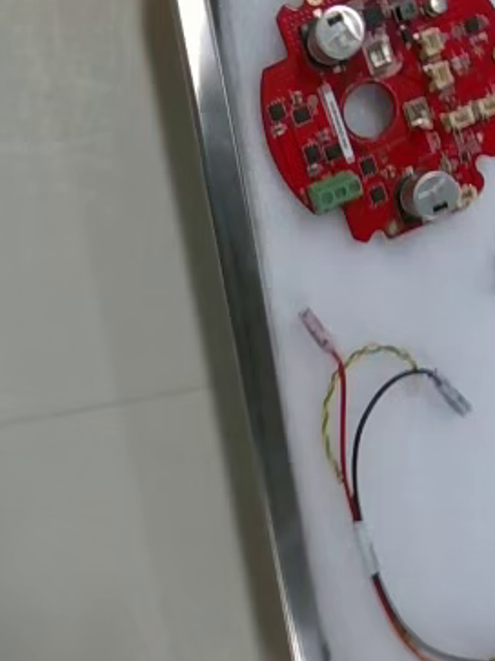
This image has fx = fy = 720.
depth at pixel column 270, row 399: 0.252 m
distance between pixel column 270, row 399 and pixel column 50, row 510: 0.090 m
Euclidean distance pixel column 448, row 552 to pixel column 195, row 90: 0.210 m
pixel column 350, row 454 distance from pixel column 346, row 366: 0.035 m
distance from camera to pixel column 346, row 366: 0.282 m
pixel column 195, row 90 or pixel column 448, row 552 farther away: pixel column 448, row 552
